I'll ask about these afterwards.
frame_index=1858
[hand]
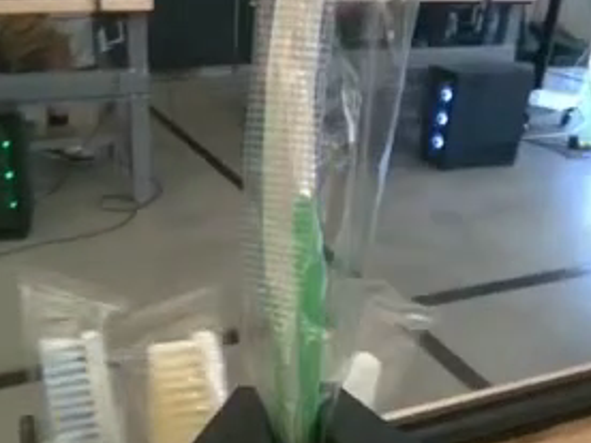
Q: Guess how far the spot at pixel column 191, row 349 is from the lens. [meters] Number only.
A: 0.15
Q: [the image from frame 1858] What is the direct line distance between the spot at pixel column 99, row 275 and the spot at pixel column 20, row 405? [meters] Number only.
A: 0.77
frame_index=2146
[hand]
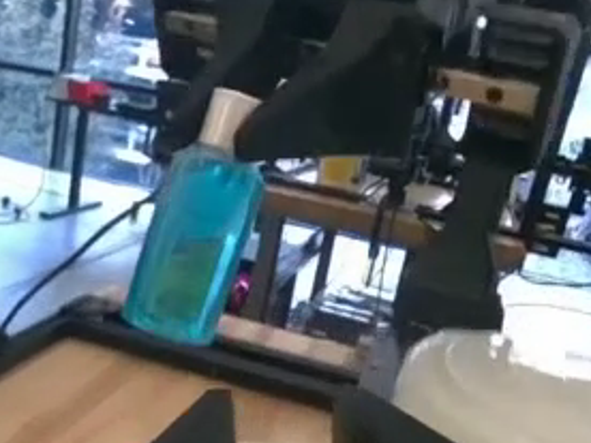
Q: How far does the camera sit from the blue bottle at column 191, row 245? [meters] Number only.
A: 0.24
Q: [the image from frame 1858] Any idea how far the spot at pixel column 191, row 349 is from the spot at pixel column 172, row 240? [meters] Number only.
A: 2.63
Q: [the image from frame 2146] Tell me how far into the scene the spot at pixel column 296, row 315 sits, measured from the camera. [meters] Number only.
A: 2.68
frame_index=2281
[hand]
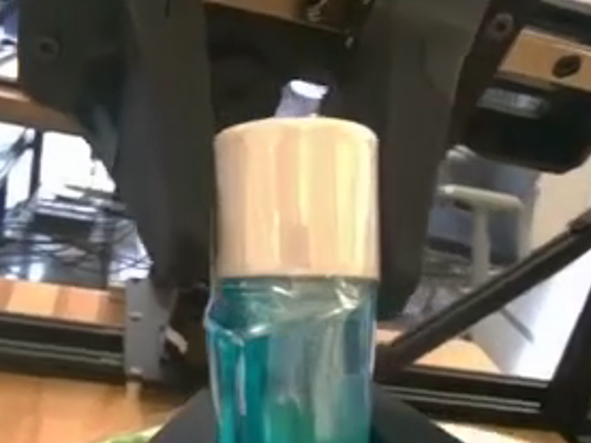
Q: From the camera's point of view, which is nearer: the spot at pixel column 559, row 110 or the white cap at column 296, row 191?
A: white cap at column 296, row 191
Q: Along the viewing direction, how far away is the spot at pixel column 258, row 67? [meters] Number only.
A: 0.17
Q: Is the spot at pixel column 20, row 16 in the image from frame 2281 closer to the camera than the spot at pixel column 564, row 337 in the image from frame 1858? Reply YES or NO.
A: YES.
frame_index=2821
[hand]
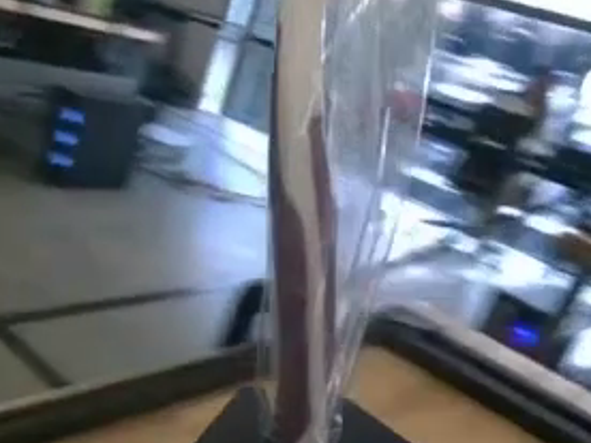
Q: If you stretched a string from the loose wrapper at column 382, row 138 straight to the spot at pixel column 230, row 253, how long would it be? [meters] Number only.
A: 3.40
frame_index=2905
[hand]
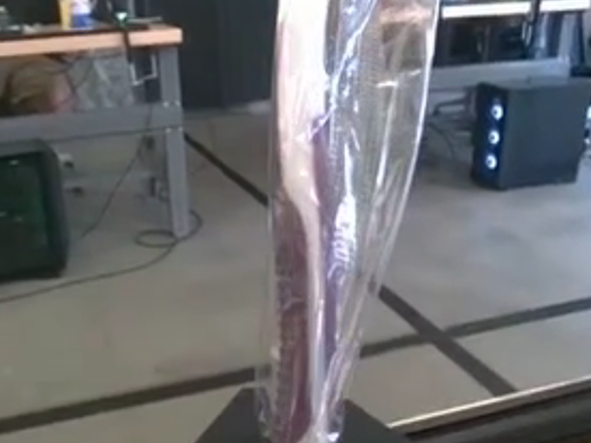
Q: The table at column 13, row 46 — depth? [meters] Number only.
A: 2.49
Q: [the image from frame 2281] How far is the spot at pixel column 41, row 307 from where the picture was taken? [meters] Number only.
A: 0.65
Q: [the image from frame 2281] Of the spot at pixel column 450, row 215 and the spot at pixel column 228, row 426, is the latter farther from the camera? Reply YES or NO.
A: NO.
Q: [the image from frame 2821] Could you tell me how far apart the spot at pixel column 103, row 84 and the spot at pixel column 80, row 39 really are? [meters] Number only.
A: 0.27
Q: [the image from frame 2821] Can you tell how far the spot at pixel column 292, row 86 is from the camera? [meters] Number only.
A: 0.08
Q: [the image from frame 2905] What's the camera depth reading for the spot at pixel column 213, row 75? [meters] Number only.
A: 4.70
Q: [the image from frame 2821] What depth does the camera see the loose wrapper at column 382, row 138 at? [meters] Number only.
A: 0.09
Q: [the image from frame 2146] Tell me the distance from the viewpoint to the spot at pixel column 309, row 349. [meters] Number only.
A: 0.76
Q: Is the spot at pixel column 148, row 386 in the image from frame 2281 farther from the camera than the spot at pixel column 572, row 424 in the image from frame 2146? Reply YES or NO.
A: YES.
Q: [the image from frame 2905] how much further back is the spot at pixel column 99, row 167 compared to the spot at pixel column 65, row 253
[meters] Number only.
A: 0.74
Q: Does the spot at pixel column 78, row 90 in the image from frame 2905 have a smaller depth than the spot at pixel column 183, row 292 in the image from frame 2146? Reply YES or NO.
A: NO.
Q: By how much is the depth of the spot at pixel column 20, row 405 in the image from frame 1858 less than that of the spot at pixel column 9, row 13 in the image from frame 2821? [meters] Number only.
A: 1.57
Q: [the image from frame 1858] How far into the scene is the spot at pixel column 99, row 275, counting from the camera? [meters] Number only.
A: 2.43
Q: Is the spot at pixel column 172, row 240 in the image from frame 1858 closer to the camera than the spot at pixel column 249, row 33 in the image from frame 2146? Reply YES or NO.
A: NO.
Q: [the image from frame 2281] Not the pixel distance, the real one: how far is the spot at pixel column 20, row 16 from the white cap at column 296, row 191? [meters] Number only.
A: 0.08
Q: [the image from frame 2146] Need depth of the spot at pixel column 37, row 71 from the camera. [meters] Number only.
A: 4.84
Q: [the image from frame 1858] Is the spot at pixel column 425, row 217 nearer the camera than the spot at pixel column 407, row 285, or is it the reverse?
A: spot at pixel column 407, row 285
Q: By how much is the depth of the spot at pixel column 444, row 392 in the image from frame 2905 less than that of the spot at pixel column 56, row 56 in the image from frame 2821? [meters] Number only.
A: 1.67
